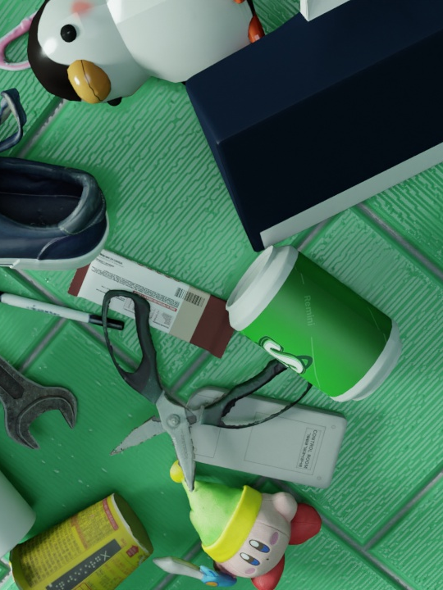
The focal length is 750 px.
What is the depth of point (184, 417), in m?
0.685
